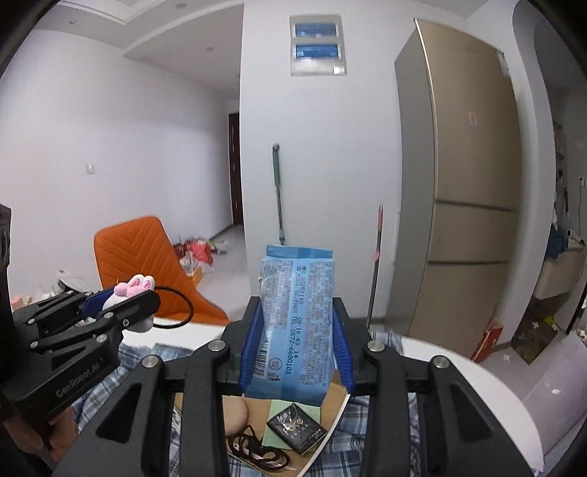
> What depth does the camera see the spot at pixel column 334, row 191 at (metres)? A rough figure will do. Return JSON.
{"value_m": 1.25}
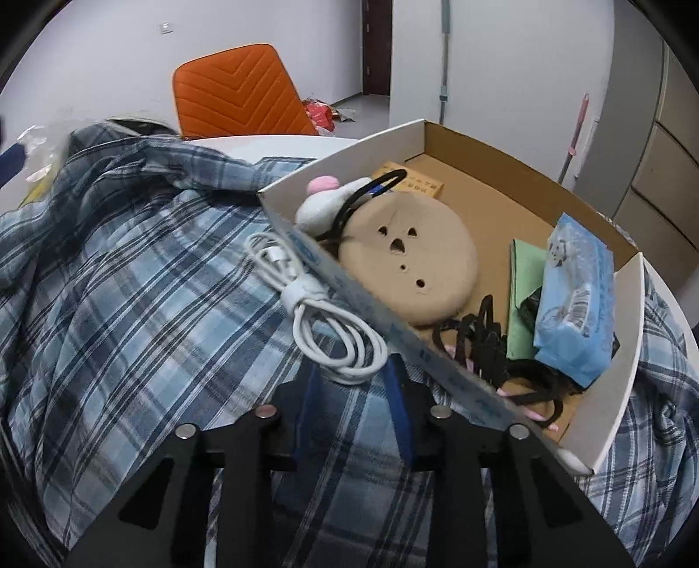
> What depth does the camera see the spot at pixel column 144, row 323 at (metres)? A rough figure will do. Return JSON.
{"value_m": 0.15}
